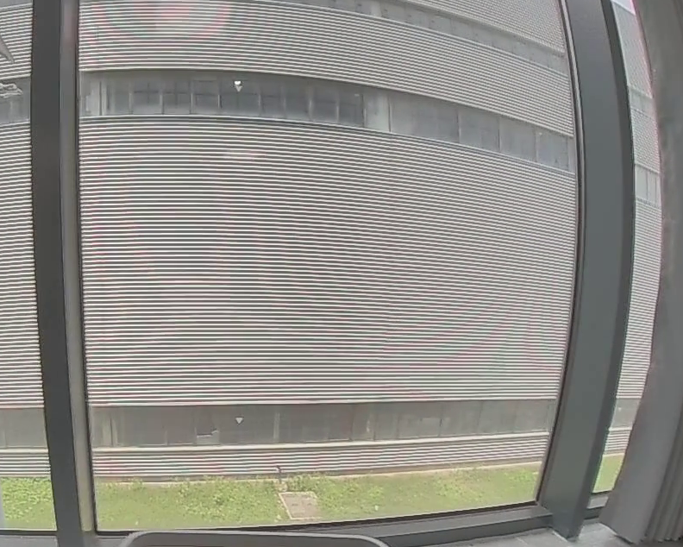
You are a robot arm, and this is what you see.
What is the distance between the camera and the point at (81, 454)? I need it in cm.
About 80.2 cm.

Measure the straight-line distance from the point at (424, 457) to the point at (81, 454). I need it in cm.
94.9 cm

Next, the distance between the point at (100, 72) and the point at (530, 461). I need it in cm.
Best guess: 165.2 cm.

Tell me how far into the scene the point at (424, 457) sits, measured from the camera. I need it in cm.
Its depth is about 127.2 cm.

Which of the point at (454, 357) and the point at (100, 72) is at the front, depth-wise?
The point at (100, 72) is nearer.

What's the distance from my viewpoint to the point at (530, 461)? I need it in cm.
I'd estimate 144.7 cm.

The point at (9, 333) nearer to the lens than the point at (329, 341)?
Yes.

